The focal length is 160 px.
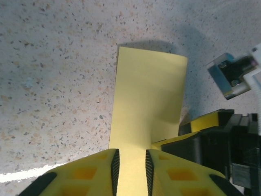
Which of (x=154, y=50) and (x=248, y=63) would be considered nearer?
(x=248, y=63)

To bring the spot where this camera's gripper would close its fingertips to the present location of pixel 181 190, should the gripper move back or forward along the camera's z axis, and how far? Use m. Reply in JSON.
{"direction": "back", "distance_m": 0.040}

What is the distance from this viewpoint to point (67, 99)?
148 millimetres

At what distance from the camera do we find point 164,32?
0.20m

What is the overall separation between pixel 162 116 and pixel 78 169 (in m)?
0.14

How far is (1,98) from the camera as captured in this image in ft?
0.40

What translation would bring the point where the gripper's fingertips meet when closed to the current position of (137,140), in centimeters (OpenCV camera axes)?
(0.8, 1.7, 9.6)

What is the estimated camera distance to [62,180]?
5.8 centimetres

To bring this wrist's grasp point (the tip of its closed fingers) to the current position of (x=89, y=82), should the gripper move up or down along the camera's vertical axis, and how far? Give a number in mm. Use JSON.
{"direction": "up", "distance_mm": 49}

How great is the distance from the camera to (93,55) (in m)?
0.16

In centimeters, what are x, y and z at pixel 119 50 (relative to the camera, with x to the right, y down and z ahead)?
(-1.2, -5.0, 17.0)

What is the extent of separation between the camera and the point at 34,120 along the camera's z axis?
135mm

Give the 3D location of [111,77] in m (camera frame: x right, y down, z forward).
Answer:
(-0.021, -0.022, 0.169)

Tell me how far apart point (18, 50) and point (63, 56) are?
3.3 cm

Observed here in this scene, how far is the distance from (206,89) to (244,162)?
0.16 metres

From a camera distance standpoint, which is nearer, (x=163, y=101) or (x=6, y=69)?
(x=6, y=69)

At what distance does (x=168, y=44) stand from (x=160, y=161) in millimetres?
172

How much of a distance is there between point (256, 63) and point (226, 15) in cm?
19.2

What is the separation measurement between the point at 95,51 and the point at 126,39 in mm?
39

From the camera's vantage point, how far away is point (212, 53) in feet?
0.86

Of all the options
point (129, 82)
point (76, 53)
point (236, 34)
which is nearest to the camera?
point (76, 53)

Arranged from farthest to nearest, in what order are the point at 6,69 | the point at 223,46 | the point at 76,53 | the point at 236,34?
the point at 236,34 > the point at 223,46 > the point at 76,53 > the point at 6,69

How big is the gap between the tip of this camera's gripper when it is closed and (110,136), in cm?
8.4

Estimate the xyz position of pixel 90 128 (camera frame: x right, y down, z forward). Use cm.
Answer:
(-4.1, 3.1, 16.2)

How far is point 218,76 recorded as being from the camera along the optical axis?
0.15 m

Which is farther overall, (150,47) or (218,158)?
(150,47)

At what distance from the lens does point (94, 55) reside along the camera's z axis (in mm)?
157
